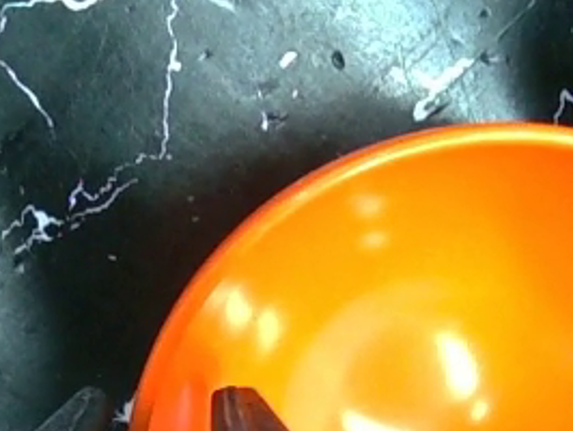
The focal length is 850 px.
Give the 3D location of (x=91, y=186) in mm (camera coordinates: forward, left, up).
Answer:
(173, 40, 6)

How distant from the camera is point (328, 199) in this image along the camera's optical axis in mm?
138

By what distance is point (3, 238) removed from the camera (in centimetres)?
17.2

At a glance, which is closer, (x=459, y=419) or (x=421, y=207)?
(x=421, y=207)

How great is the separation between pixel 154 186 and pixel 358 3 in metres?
0.06

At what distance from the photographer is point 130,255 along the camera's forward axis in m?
0.18

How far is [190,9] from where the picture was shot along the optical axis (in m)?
0.17

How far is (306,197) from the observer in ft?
0.40

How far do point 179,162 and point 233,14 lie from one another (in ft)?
0.10

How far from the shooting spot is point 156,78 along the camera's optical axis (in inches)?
6.73

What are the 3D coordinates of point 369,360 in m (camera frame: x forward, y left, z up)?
(0.169, -0.016, -0.029)

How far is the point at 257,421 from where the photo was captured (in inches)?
4.71

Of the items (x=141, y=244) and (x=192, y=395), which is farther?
(x=141, y=244)

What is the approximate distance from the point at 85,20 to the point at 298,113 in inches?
1.81

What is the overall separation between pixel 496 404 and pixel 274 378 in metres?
0.05

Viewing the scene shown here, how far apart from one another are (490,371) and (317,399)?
0.114 feet

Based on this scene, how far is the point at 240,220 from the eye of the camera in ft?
0.59

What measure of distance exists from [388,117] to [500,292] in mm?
43

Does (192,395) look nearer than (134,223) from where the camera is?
Yes

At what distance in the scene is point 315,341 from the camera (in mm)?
164

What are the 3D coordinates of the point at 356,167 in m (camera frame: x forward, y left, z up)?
(0.122, -0.010, 0.007)
